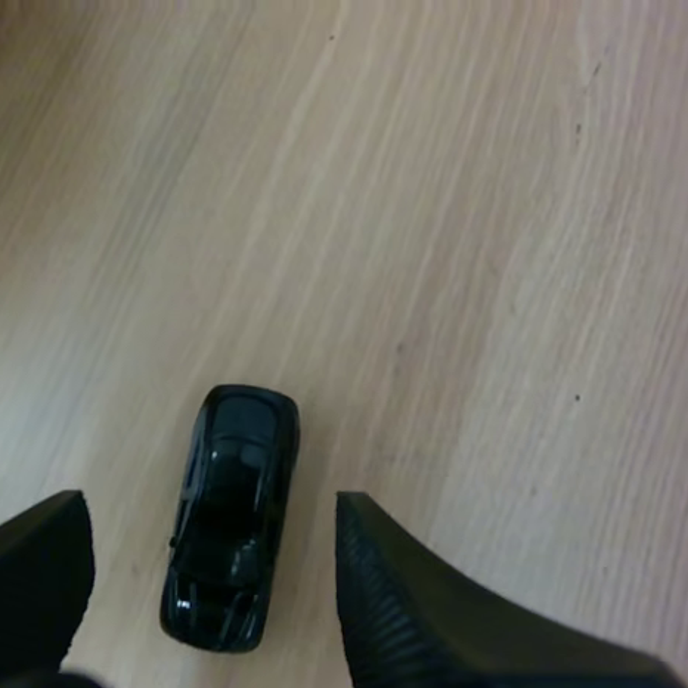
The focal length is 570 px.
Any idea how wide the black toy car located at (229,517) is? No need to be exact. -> 3cm.
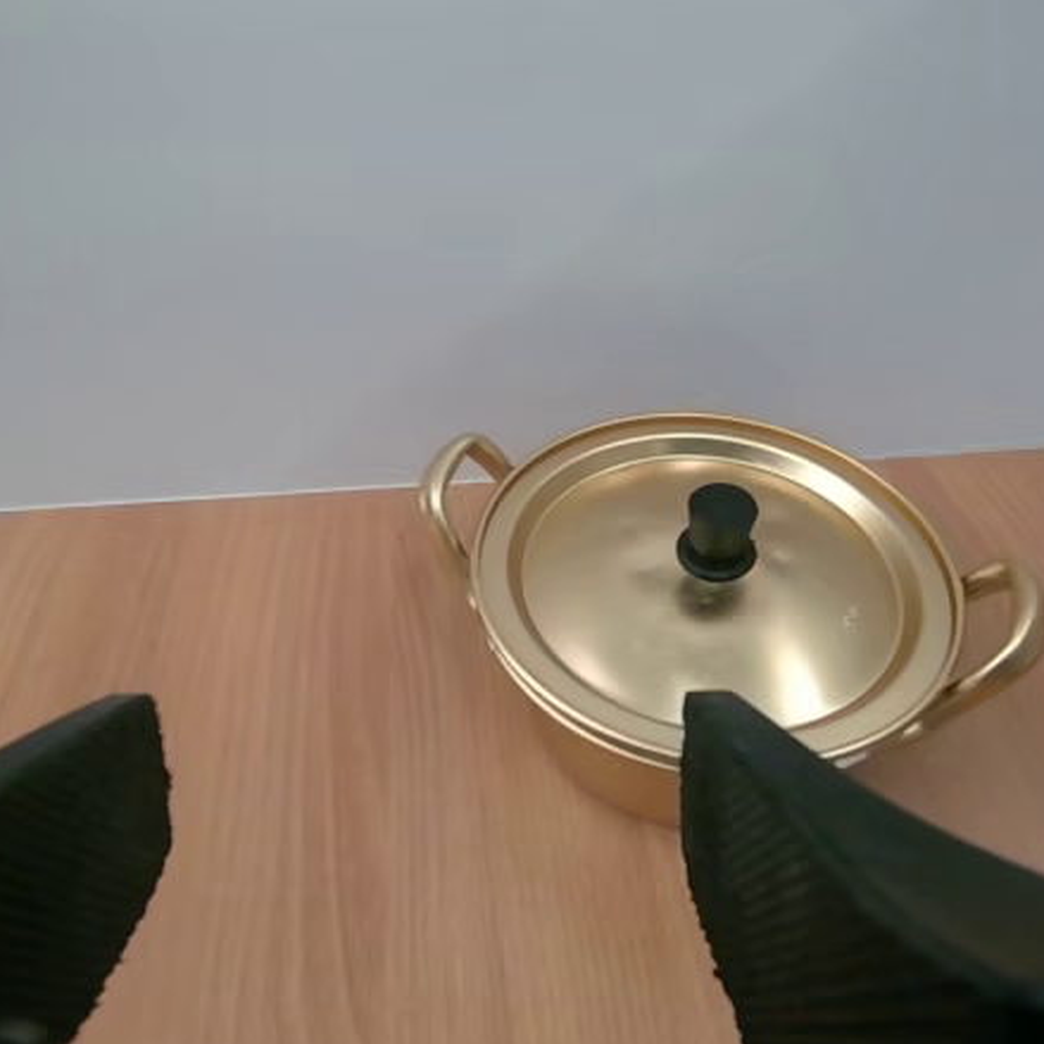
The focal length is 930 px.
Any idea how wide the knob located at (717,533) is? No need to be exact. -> 2cm.
